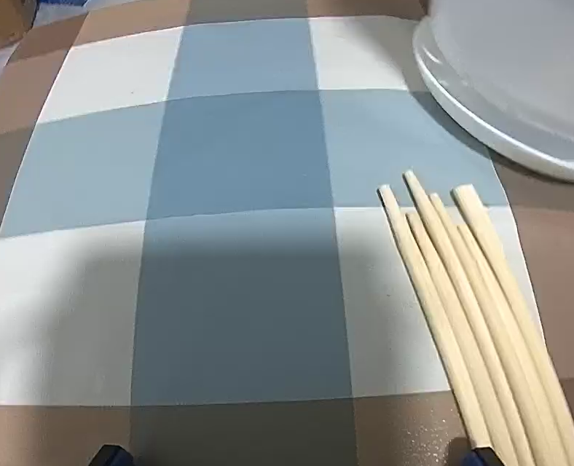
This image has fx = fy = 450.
### What is the true 3D distance from the surface at (x=181, y=400) to the surface at (x=560, y=414) in millimeters? A rough figure will do. Return JSON.
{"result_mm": 112}

### What is the true 3D distance from the surface at (x=17, y=123) to the surface at (x=128, y=303) in millimeters? A rough figure will do. Return JSON.
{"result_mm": 122}

### What is the true 3D distance from the surface at (x=280, y=264) to the surface at (x=233, y=26) in millimeters? A rough figure will do. Return JSON.
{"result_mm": 140}

### Estimate the distance from the camera to the surface at (x=128, y=303). In millimeters, please. A rough figure will do. Return JSON.
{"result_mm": 132}

### What's the depth of the surface at (x=17, y=123) in this frame in millimeters? A rough figure will do. Return JSON.
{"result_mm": 183}

### How much distance separates the camera from the surface at (x=280, y=264) in millimeters? A rough figure will do. Return JSON.
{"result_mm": 137}

### Can you tell me which is farther away, the surface at (x=117, y=360) or the surface at (x=233, y=26)? Return JSON.
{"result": "surface at (x=233, y=26)"}

